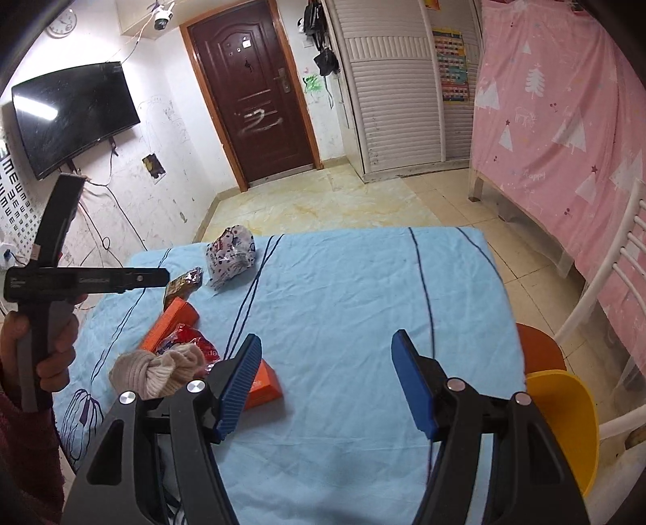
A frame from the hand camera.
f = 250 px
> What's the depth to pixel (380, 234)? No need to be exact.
26 cm
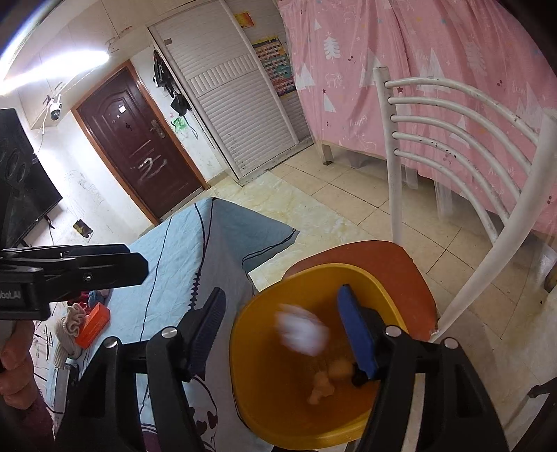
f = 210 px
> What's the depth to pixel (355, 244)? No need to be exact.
58 cm
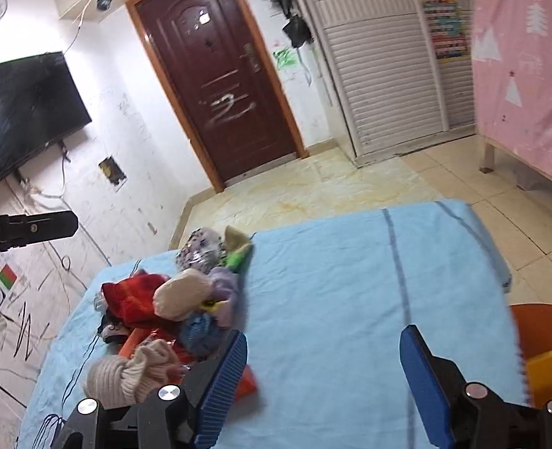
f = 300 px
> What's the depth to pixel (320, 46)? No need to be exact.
160 cm
